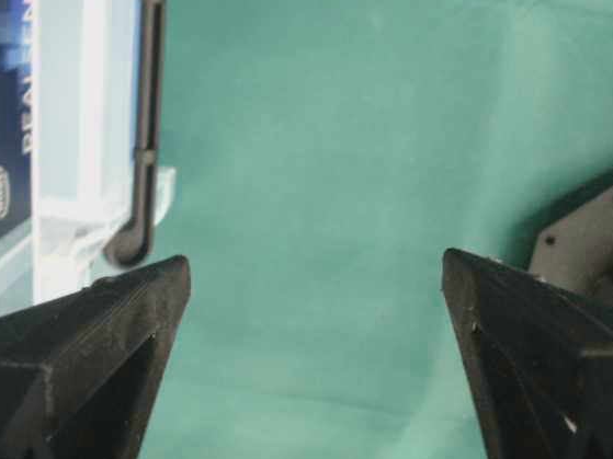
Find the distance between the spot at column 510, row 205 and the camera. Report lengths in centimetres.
39 centimetres.
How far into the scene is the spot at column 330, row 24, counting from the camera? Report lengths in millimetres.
366 millimetres.
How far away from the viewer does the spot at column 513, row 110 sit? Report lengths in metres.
0.37 metres.
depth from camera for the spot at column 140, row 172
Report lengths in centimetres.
27 centimetres.
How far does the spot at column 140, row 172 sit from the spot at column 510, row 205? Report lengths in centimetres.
21 centimetres.
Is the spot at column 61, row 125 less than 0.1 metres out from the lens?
No.
